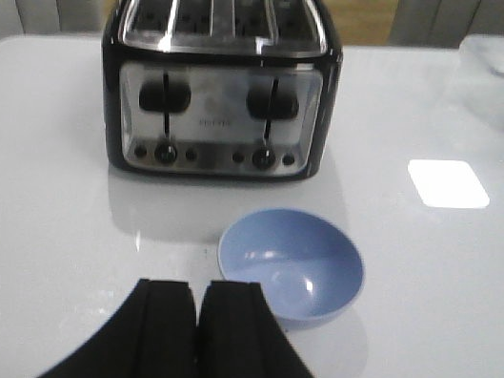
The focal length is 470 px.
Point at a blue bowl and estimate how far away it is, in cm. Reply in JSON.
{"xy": [304, 262], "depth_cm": 48.8}
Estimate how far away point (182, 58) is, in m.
0.475
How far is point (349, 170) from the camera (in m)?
0.618
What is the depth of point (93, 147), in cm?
63.5
